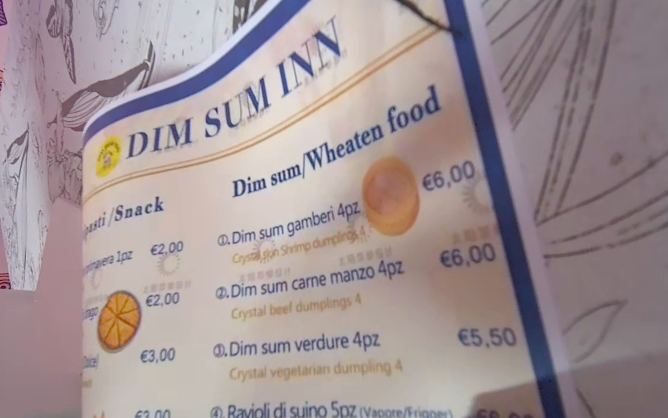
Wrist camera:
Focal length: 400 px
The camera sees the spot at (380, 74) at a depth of 0.106 metres.
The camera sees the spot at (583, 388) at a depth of 0.080 metres.
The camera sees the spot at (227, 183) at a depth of 0.145 metres.
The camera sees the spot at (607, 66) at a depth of 0.075 metres.
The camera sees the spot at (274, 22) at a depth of 0.134 metres.
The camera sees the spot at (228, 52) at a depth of 0.149 metres.
